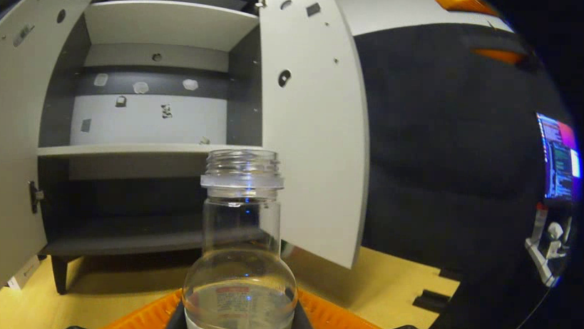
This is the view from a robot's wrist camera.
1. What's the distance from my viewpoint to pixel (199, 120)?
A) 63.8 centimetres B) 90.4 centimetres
A) 63.8 centimetres
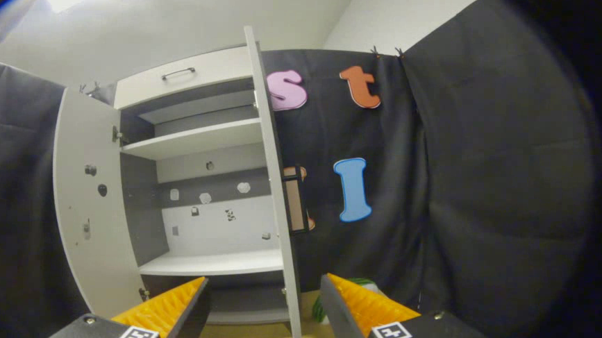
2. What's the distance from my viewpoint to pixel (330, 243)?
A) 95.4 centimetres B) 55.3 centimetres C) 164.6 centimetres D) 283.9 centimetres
A) 95.4 centimetres
